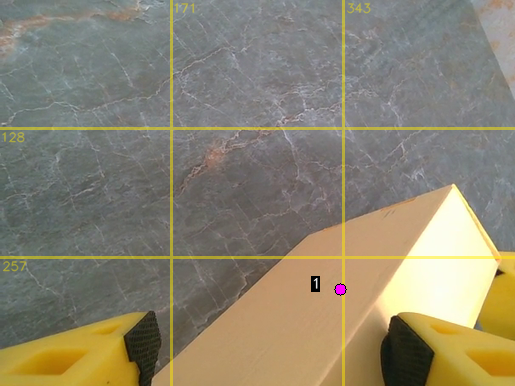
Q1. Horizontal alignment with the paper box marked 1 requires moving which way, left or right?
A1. right

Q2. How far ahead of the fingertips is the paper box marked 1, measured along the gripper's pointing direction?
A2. 2.2 cm

